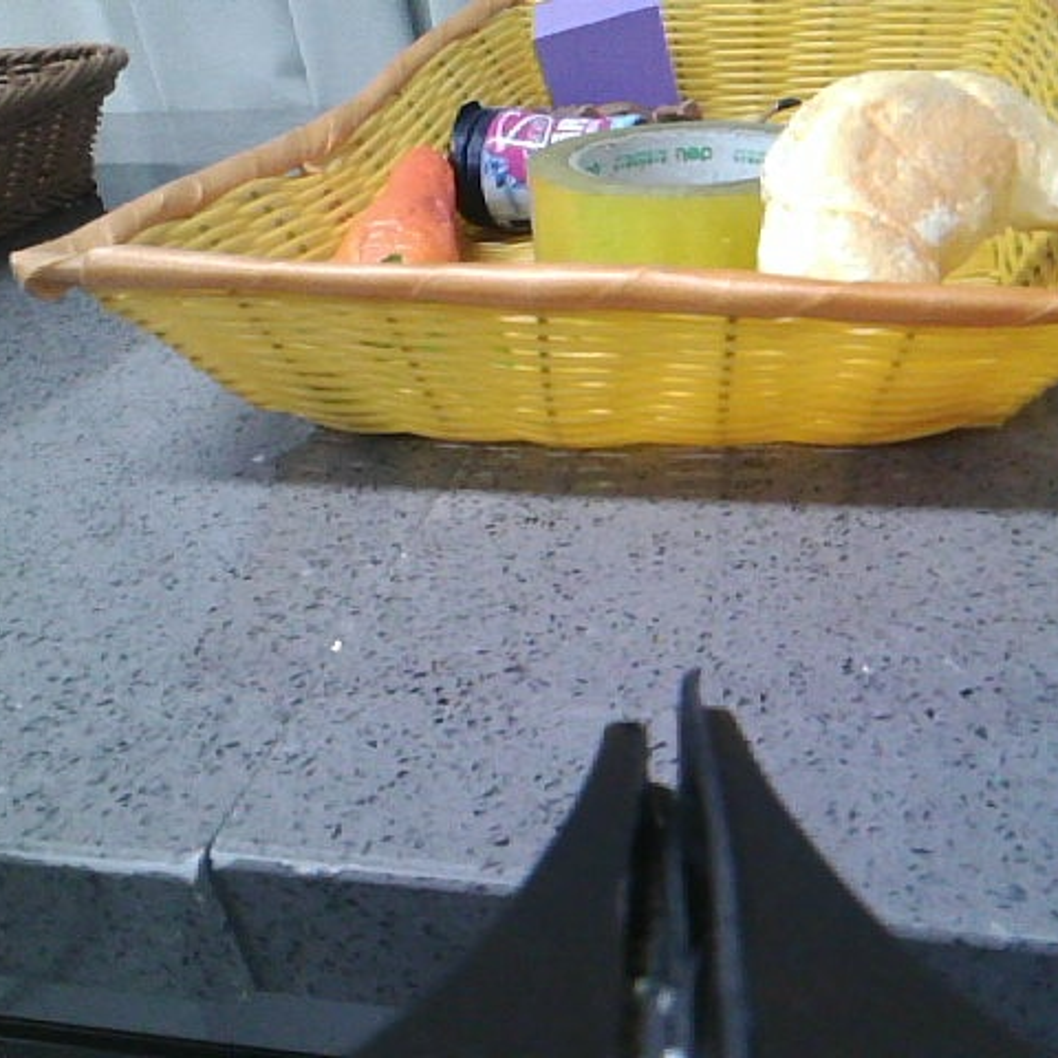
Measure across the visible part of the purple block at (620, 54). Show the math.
Real span ≈ 6.0 cm
Edges: (538, 54), (668, 54)
Span in pixels = 668 - 538 = 130 px
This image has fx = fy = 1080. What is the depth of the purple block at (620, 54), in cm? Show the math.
Distance = focal length * real span / span in pixels = 1080 * 6.0 / 130 = 49.8 cm
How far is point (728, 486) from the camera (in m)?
0.292
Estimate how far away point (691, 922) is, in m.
0.099
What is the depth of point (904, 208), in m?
0.275
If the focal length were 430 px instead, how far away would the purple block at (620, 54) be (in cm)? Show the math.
Distance = focal length * real span / span in pixels = 430 * 6.0 / 130 = 19.8 cm
